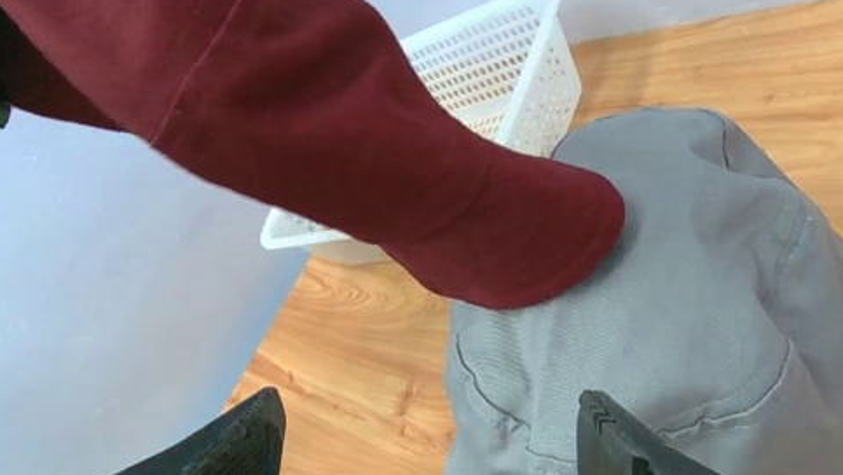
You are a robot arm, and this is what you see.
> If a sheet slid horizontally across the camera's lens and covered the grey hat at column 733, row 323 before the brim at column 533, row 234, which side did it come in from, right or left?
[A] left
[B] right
B
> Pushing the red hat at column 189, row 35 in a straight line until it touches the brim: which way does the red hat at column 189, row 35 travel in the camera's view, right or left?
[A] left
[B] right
B
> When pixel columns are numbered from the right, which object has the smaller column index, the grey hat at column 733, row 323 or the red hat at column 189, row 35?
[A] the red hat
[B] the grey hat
B
